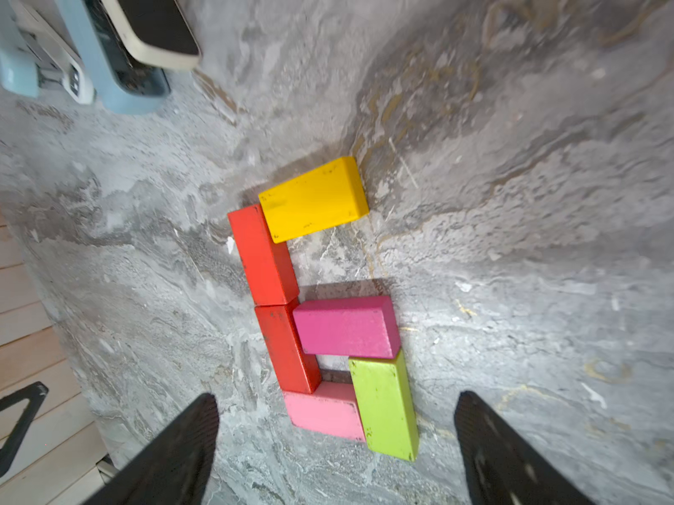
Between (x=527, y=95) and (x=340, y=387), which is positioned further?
(x=340, y=387)

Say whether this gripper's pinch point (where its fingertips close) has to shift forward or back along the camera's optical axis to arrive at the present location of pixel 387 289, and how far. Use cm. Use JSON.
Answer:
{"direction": "forward", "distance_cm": 6.4}

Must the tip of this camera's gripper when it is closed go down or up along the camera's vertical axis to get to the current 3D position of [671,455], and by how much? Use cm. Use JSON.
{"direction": "down", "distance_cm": 2.9}

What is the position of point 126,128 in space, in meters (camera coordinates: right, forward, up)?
(-0.171, 0.230, 0.094)

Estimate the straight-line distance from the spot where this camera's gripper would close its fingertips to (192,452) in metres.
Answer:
0.045

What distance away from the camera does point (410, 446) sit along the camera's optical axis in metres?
0.164

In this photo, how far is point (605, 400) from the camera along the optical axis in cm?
12.3

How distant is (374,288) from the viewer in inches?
6.44

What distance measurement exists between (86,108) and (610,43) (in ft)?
1.158

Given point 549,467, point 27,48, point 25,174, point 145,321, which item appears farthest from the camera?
point 25,174

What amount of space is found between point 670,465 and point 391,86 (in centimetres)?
19.3

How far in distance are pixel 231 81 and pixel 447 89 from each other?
12.5cm

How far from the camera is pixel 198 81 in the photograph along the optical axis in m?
0.181

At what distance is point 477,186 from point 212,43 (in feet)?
0.554

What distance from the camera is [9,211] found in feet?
1.357

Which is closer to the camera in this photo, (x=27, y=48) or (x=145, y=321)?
(x=27, y=48)

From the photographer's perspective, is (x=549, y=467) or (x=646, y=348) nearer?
(x=549, y=467)

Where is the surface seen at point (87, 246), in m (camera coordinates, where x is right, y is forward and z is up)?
(-0.281, 0.321, 0.006)

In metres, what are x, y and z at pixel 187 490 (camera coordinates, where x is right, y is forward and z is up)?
(-0.042, 0.080, -0.062)

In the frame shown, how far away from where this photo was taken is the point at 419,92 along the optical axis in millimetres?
124

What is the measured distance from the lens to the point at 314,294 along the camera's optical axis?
186mm

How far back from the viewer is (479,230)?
128 mm

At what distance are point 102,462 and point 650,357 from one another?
81.6 cm

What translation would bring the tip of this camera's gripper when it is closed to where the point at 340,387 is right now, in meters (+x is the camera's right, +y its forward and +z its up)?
(0.001, 0.095, -0.035)

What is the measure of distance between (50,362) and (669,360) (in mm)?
764

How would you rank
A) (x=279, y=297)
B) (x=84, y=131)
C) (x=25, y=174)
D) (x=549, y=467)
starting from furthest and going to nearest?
1. (x=25, y=174)
2. (x=84, y=131)
3. (x=279, y=297)
4. (x=549, y=467)

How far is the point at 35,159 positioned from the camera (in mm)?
325
